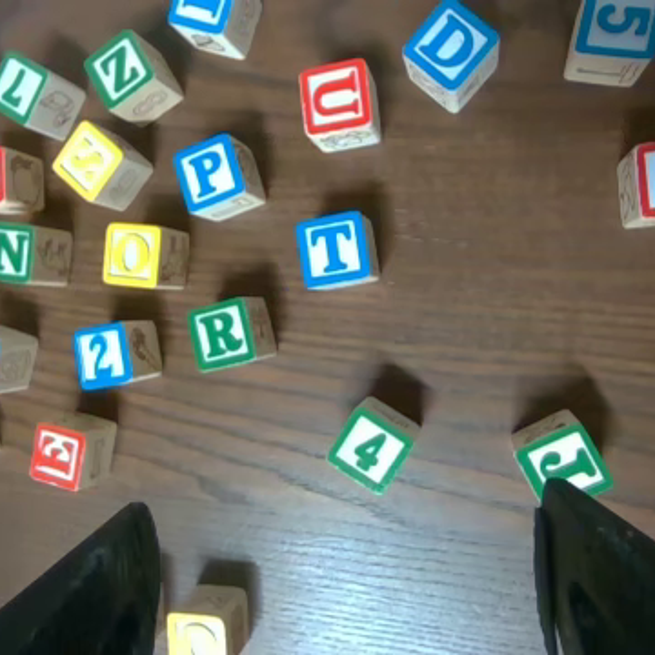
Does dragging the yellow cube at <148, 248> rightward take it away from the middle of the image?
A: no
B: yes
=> A
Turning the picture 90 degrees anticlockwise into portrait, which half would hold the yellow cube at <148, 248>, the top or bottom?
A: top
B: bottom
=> B
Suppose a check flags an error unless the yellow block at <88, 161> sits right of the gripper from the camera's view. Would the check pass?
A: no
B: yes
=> A
